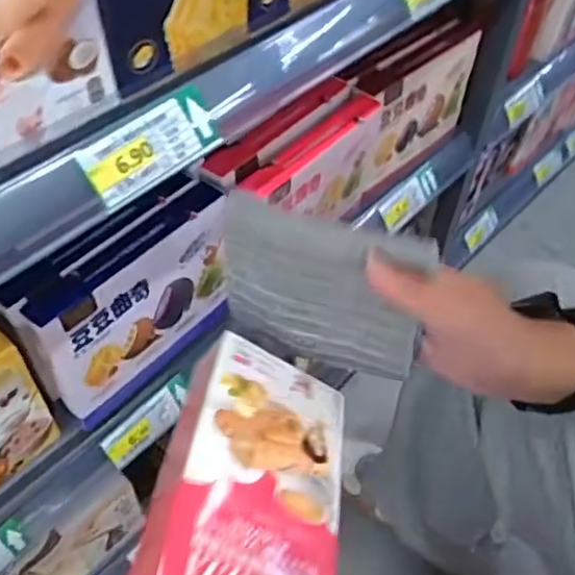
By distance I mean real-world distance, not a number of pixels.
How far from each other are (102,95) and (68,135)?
0.032 metres

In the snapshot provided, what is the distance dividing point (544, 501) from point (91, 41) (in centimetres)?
47.0

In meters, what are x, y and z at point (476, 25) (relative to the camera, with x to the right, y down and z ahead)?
(0.210, -0.291, 0.733)

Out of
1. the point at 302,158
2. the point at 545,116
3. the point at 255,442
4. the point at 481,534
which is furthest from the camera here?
the point at 545,116

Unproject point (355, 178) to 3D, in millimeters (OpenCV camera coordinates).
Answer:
(70, -111, 668)

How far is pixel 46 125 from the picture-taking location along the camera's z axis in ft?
1.159

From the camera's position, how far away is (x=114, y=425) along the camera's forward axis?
0.560 metres

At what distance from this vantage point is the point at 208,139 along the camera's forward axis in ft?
1.375

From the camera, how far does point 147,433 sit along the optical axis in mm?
579

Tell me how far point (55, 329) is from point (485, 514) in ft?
1.830

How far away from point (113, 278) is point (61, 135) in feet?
0.461

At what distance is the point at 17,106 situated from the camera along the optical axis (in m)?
0.337

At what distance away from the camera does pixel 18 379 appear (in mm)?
465

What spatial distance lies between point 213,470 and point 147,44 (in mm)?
242

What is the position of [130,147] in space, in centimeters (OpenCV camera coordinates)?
(-9.3, -8.3, 38.6)

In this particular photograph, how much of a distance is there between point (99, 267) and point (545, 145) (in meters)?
1.014

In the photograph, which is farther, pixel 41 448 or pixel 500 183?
pixel 500 183

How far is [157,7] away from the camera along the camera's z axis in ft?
1.200

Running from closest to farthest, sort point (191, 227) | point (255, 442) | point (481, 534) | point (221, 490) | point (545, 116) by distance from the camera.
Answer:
point (221, 490), point (255, 442), point (191, 227), point (481, 534), point (545, 116)

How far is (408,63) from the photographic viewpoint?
66.3cm

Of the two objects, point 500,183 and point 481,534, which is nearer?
point 481,534

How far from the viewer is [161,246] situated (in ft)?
1.642

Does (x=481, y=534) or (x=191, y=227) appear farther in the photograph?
(x=481, y=534)
